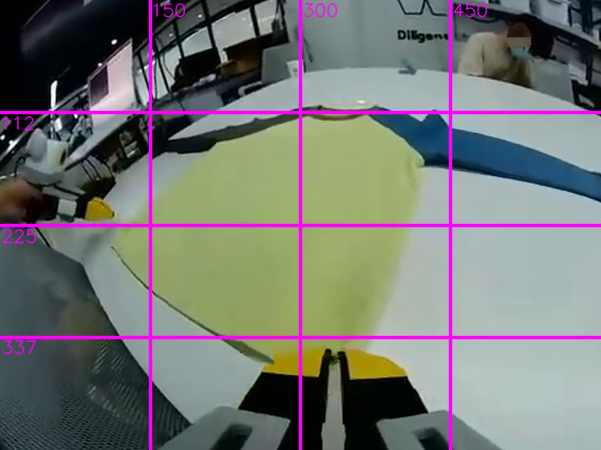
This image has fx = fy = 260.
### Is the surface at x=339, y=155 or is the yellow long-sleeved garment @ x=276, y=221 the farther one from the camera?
surface at x=339, y=155

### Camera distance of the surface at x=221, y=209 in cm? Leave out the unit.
24.2

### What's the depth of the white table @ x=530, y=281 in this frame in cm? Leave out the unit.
11.5

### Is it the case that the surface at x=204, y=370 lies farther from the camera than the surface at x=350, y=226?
No.

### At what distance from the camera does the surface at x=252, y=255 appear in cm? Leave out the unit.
18.9

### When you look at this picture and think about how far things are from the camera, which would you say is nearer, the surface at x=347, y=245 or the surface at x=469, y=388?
surface at x=469, y=388

